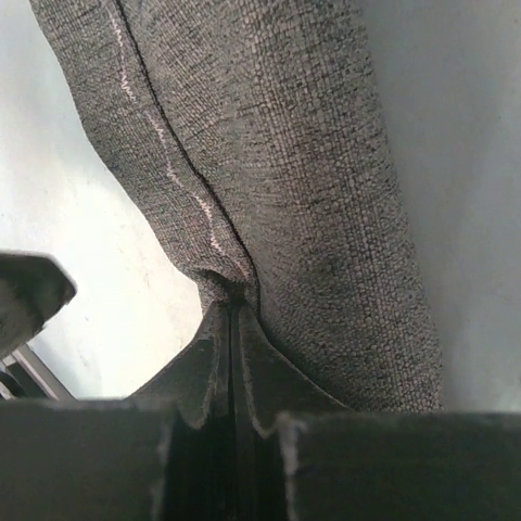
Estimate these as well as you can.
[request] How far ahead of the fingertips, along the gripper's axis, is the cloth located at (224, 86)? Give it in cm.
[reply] Approximately 1.7 cm.
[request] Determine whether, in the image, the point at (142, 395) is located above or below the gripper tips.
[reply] Below.
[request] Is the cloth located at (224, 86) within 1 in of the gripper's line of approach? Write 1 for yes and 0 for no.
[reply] 0
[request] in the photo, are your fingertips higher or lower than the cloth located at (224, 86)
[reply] Lower.
